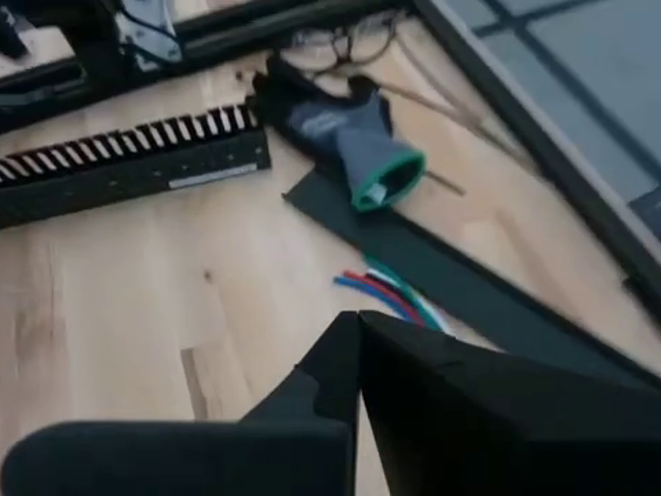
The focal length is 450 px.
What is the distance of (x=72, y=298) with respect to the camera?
38.7 cm

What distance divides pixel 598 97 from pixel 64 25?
174.7 centimetres

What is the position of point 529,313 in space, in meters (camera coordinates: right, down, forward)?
(0.157, 0.052, 0.357)

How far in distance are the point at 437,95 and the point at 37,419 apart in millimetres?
477

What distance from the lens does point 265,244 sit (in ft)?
1.323

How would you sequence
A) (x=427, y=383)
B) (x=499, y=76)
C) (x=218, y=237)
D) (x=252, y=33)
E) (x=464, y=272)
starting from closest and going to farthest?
(x=427, y=383)
(x=464, y=272)
(x=218, y=237)
(x=499, y=76)
(x=252, y=33)

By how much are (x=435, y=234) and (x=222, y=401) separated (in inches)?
8.86

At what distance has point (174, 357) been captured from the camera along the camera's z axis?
356mm

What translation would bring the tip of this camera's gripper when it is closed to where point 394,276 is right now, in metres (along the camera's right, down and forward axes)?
(0.047, 0.005, 0.269)

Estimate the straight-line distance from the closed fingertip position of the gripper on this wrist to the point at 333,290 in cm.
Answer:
26.9

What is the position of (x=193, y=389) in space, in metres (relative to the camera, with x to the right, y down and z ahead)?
(-0.107, 0.110, 0.343)

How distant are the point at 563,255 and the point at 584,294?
0.119 feet

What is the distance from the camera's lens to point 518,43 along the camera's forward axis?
1790 millimetres

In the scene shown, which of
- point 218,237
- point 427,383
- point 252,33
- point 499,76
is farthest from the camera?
point 252,33

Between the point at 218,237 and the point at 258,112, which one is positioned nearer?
the point at 218,237

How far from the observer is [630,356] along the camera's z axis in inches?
13.29

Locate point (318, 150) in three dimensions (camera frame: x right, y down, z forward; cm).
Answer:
(-1.2, -9.5, 43.5)

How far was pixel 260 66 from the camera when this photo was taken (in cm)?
52.0

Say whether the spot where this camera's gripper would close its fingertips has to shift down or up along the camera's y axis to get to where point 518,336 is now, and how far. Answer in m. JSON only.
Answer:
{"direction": "down", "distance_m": 0.050}

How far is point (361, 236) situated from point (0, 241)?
350 mm

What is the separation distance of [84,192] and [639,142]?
170.4cm

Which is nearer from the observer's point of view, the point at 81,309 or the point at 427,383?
the point at 427,383

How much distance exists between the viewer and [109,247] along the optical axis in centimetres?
41.0

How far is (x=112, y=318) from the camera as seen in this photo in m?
0.375

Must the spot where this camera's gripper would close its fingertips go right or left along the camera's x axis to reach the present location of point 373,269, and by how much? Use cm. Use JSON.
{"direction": "right", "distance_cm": 3.0}

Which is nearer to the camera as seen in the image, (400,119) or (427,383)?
(427,383)

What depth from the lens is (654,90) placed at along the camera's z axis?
163.2 centimetres
